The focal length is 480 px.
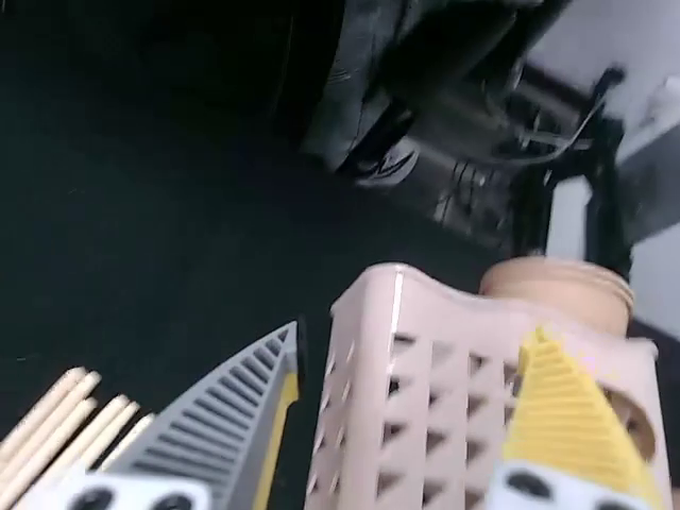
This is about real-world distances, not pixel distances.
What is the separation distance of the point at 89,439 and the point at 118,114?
16.8 centimetres

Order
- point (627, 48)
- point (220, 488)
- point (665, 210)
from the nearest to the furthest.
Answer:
point (220, 488)
point (665, 210)
point (627, 48)

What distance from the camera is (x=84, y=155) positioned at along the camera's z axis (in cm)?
25.0

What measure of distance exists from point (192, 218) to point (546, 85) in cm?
167.7

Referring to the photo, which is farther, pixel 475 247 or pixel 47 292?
pixel 475 247

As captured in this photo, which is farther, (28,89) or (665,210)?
(665,210)

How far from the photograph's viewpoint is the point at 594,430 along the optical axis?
3.53 inches

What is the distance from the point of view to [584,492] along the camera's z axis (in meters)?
0.071

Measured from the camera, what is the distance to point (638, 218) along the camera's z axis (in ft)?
4.016

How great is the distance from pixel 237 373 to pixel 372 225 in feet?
0.629

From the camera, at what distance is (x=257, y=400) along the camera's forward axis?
0.325 ft

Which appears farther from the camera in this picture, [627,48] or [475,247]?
[627,48]

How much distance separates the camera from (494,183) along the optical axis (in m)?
1.460

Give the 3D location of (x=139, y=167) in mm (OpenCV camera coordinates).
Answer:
(-100, -43, 257)

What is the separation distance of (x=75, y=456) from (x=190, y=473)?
138mm

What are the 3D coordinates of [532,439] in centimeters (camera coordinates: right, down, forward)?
(3.8, 3.6, 9.1)

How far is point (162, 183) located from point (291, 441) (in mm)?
147

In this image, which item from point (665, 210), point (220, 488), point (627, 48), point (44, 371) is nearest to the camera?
point (220, 488)

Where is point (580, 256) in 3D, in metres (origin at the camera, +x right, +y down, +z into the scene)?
(0.634, 0.021, 1.221)

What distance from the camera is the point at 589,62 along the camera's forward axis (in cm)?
149.5

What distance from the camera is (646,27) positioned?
130.6cm

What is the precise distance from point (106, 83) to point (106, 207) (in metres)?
0.079

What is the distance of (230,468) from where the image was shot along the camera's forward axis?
0.271ft
